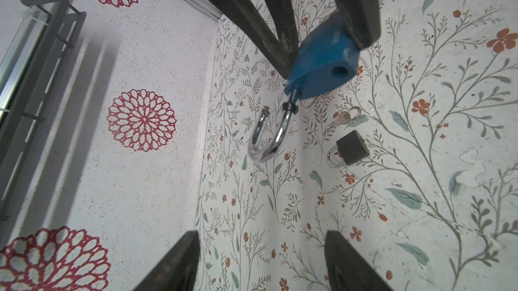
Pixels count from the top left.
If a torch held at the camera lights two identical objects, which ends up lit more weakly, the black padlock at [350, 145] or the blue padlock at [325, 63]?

the black padlock

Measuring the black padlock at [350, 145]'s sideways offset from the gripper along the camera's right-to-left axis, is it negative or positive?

negative

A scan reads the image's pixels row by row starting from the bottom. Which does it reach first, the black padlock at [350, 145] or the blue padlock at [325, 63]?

the black padlock

